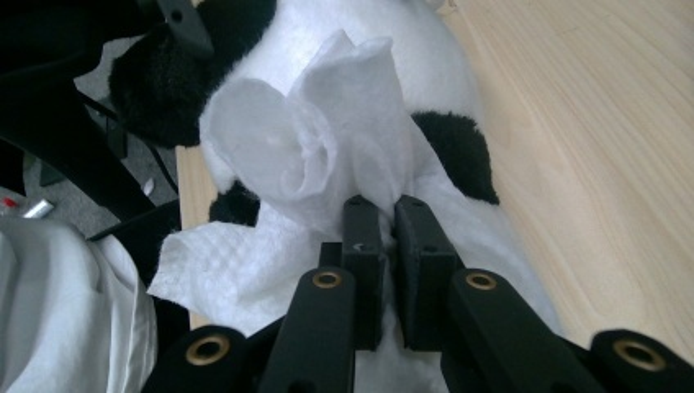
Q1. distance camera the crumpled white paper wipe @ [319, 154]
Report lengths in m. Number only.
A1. 0.100

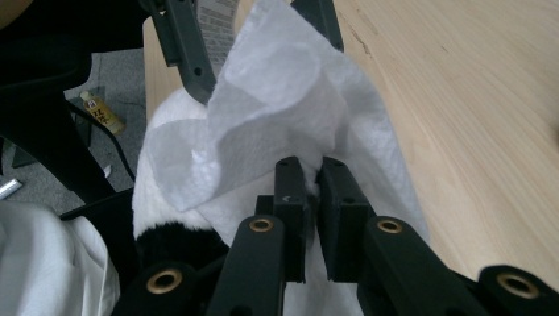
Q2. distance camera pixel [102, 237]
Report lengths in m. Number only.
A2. 0.336

